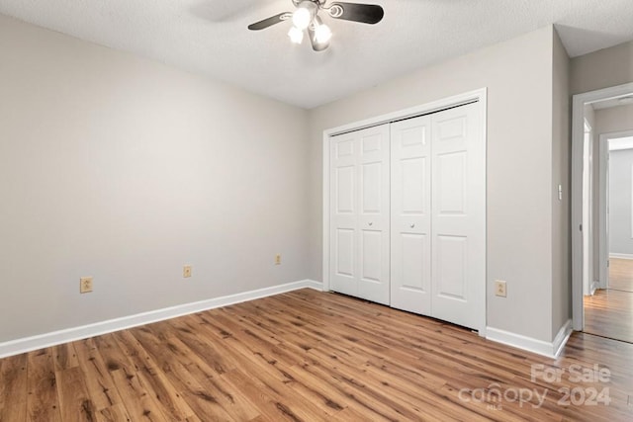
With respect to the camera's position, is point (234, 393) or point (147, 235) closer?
point (234, 393)

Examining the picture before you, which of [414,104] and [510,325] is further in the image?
[414,104]

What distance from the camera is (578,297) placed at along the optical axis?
270 centimetres

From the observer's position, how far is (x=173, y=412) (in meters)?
1.59

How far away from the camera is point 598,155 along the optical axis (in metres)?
3.91

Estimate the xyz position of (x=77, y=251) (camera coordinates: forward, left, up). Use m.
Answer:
(2.49, 1.91, -0.33)

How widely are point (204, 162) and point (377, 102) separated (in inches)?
77.2

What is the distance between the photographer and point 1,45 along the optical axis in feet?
7.22

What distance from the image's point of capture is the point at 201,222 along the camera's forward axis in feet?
10.6

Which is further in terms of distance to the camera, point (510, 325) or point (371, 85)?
point (371, 85)

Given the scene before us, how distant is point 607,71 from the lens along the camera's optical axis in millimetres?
2574

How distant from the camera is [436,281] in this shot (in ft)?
9.59

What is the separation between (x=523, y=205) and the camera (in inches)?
93.4

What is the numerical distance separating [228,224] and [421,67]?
99.7 inches

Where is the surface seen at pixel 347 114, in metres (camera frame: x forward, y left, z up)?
(3.72, -0.37, 1.16)

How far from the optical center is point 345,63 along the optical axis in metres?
2.89

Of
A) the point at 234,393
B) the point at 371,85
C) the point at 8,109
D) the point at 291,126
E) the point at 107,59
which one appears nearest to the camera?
the point at 234,393

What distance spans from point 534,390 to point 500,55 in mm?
2393

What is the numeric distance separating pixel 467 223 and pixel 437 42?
1.52 m

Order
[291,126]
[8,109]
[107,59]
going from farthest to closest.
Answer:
[291,126]
[107,59]
[8,109]

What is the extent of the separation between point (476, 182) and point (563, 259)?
934 mm

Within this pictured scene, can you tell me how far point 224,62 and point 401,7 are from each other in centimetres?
165

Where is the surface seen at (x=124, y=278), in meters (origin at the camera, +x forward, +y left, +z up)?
(2.73, 1.69, -0.59)
